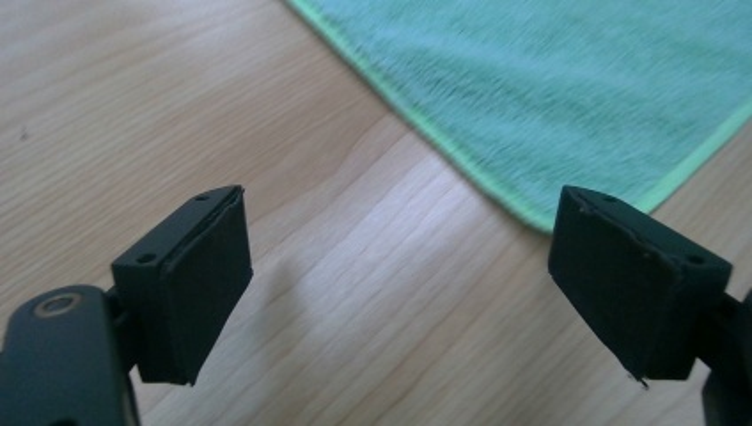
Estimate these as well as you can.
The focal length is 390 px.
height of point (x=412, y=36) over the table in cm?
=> It's 0.0 cm up.
